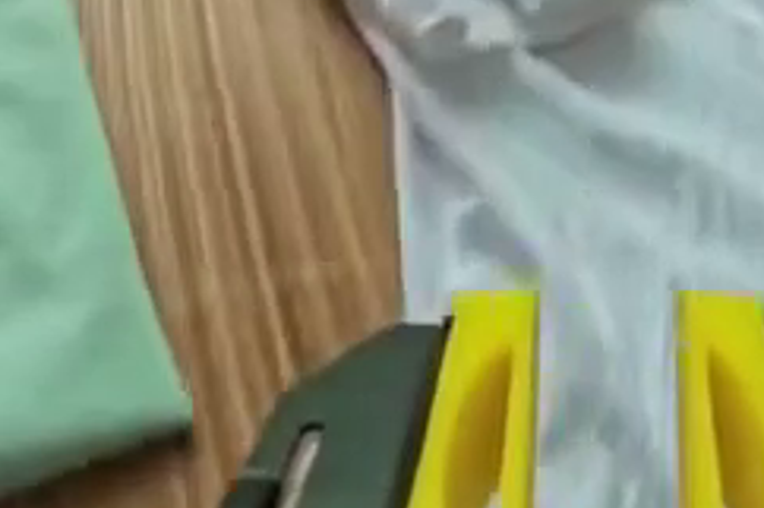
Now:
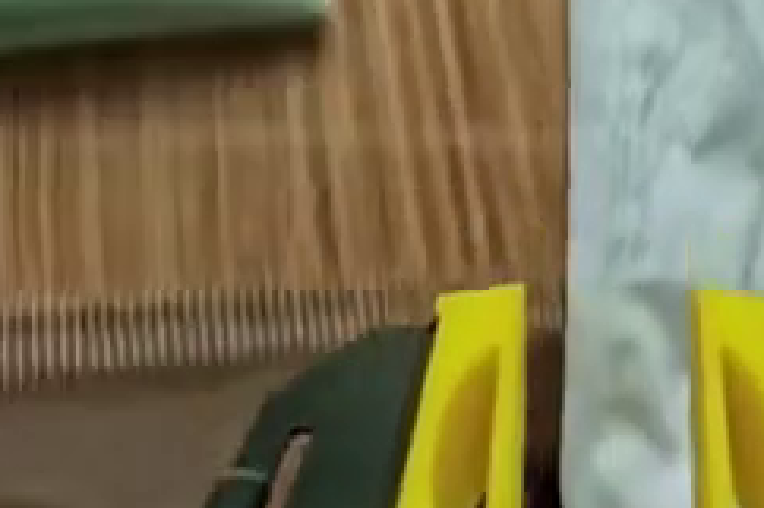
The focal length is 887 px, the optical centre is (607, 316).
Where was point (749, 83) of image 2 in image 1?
[608, 342]
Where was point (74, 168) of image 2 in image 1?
out of view
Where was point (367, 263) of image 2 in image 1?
out of view
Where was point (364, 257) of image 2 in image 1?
out of view
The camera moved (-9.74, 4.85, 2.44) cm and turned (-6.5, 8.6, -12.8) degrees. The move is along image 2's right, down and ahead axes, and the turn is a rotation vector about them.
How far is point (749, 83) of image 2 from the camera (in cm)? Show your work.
In image 1: (608, 342)
Lens distortion: small
With the camera's turn undone = (608, 342) rotated by (6.5, -8.6, 12.8) degrees = (480, 226)
Shift in x = 480 - 749 = -269 px
Pixels from centre = 480 - 607 = -127 px
Depth = (focal length × move right - pixels from centre × move ahead) / shift = (887 × (-9.74) - (-127) × 2.44) / (-269) = (-8639.38 - (-309.88)) / (-269) = -8329.5 / (-269) = 31.0 cm
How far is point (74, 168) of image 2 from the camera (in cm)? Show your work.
In image 1: out of view, so can't triangulate
Depth ≈ 18.2 cm
